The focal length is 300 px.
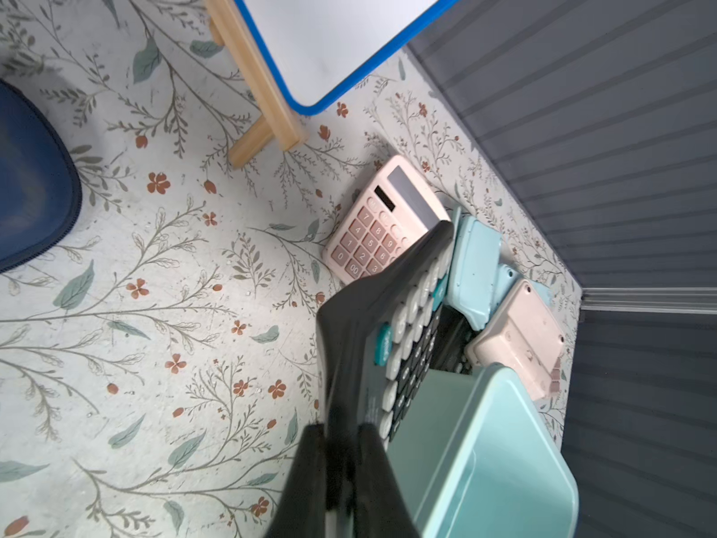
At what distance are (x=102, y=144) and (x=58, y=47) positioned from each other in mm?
64

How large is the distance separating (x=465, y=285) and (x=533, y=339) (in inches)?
5.94

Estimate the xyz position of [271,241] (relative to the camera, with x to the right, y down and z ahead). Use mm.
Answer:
(-85, -25, 286)

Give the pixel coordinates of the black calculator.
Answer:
[399,326]

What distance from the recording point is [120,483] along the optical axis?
0.205m

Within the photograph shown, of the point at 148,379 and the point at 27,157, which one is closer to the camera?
the point at 27,157

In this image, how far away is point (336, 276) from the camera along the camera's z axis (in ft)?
1.090

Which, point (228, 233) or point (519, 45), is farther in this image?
point (519, 45)

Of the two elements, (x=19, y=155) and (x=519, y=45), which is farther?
(x=519, y=45)

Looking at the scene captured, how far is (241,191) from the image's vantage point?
27.0 centimetres

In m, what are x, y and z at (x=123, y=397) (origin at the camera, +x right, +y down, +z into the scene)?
(-0.173, 0.089, 0.209)

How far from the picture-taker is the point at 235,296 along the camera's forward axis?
0.862ft

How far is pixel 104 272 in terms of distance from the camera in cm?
20.5

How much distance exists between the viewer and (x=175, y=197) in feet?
0.776

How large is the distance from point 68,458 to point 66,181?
17.2 centimetres

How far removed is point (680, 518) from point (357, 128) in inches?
31.97

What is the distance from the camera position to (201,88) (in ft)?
0.829

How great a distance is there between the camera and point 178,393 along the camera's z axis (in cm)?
23.1
